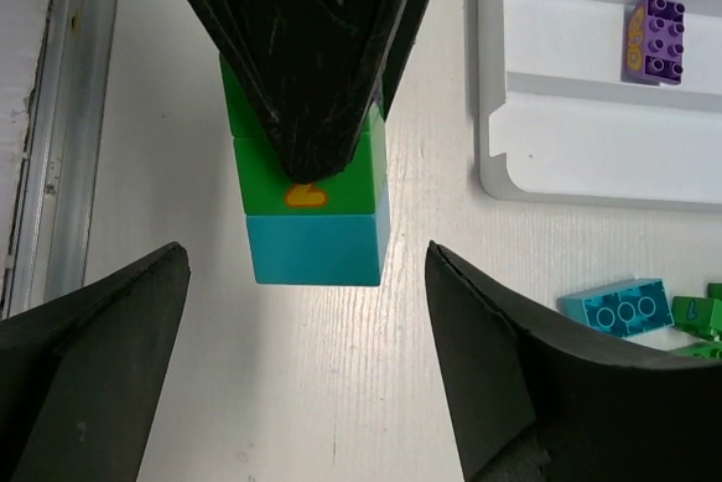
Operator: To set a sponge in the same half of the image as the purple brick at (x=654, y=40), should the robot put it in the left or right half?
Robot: right
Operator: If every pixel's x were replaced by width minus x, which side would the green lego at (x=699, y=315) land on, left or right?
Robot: left
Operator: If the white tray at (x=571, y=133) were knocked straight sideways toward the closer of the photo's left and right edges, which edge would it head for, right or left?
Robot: right
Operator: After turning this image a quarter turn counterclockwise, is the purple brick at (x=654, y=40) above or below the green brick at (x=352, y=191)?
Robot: above
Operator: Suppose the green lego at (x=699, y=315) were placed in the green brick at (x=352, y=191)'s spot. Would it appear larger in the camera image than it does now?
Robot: yes
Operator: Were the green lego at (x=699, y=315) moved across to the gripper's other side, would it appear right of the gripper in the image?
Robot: no
